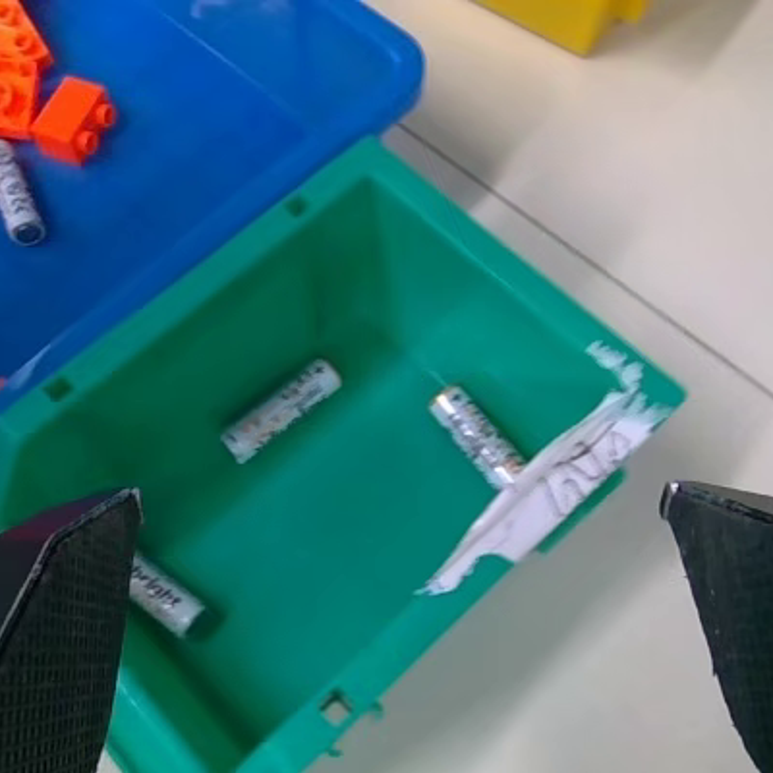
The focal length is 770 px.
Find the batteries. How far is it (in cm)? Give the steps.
Pixel: (281, 410)
Endpoints: (228, 452), (334, 368)
Size in the image = sqrt((334 - 228)^2 + (452 - 368)^2) = 135 px
Actual size ≈ 4.8 cm
Distance = focal length * actual size / size in the image = 770 * 4.8 / 135 = 27.4 cm
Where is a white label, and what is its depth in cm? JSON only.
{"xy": [549, 493], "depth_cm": 18.7}
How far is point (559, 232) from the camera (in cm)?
30.1
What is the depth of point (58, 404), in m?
0.202
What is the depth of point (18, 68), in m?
0.318
